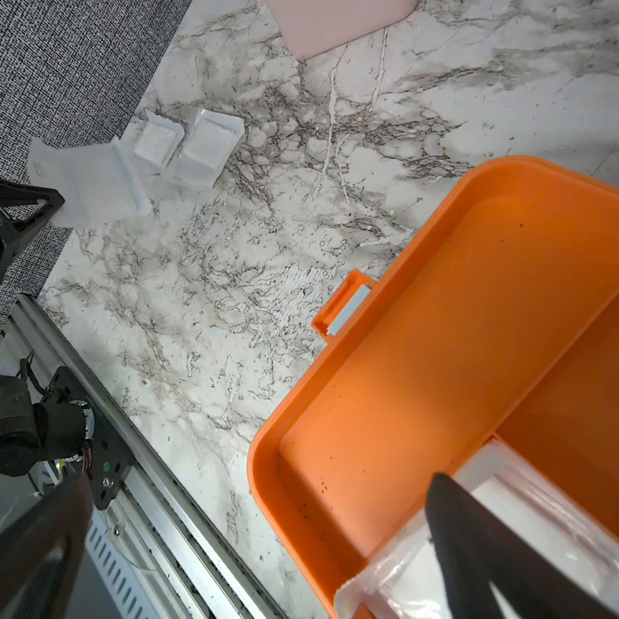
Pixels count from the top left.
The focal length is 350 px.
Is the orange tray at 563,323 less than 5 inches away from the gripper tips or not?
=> no
